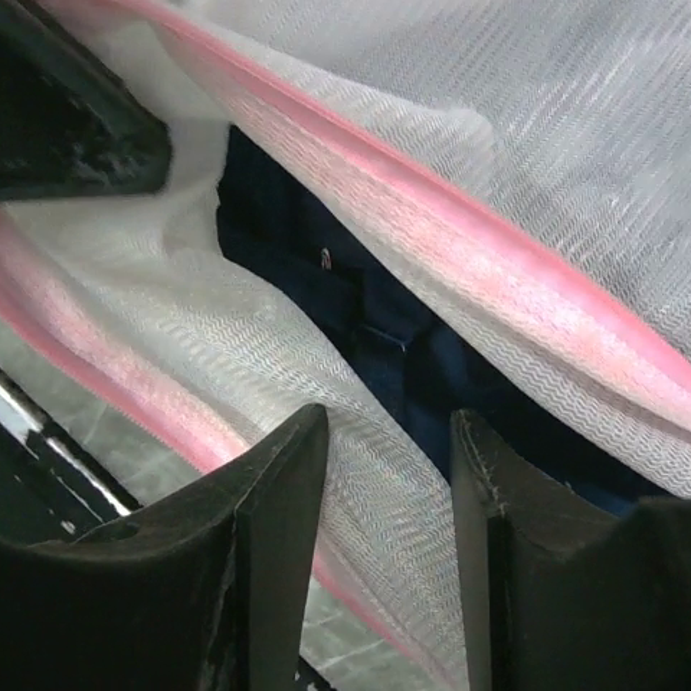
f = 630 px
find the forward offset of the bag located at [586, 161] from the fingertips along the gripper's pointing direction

2.5 inches

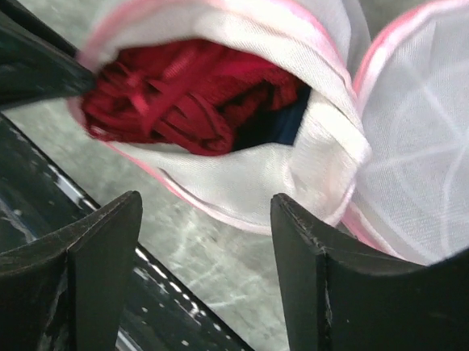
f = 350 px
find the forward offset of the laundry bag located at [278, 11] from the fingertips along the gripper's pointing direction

2.7 inches

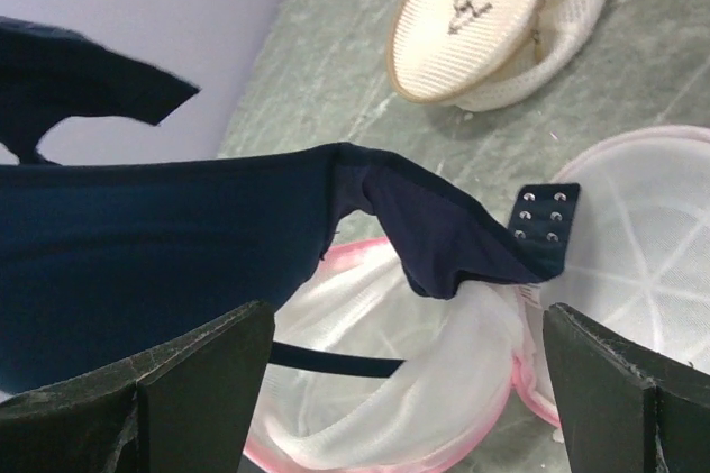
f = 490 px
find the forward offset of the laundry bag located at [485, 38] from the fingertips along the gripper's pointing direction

10.0 inches

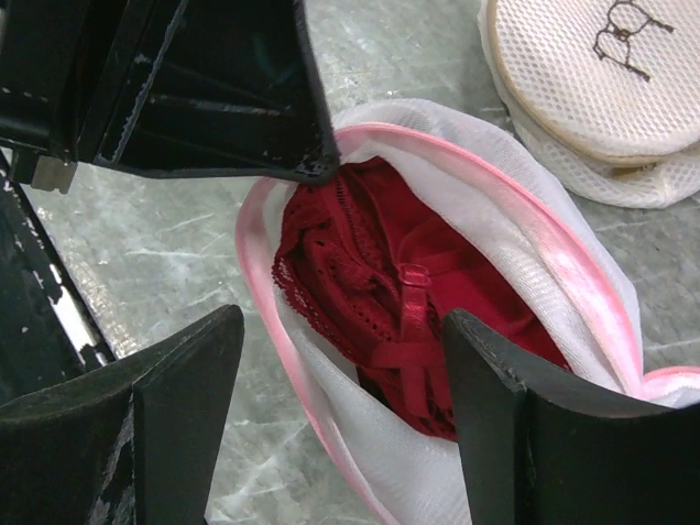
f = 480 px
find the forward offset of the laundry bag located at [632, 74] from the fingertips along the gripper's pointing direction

6.8 inches

